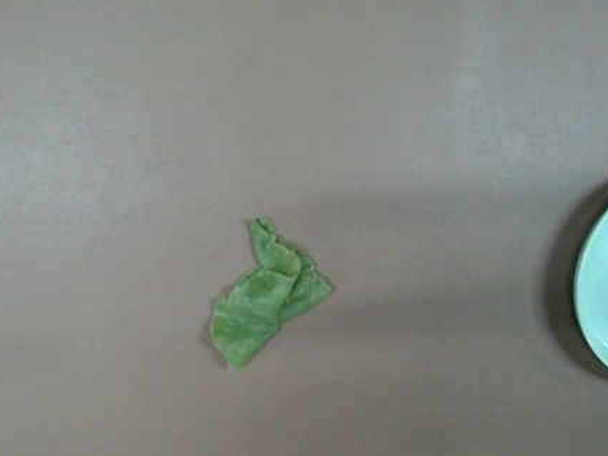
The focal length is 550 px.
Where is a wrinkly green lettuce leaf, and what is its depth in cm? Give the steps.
Pixel: (278, 291)
Endpoints: (211, 323), (300, 250)
Span in the image = √((300 − 211)² + (323 − 250)²) = 115 px
True span ≈ 9.9 cm
Distance from the camera = focal length × true span ÷ span in the image = 550 × 9.9 ÷ 115 = 47.3 cm
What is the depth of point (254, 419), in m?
0.508
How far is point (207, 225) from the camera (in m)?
0.470
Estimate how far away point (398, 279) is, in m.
0.483
